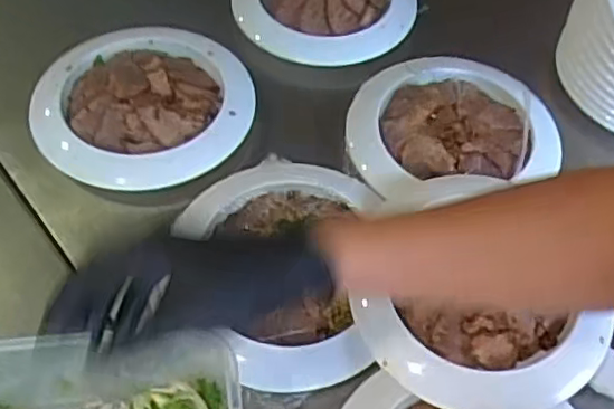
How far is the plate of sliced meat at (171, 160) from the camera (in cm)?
71.4
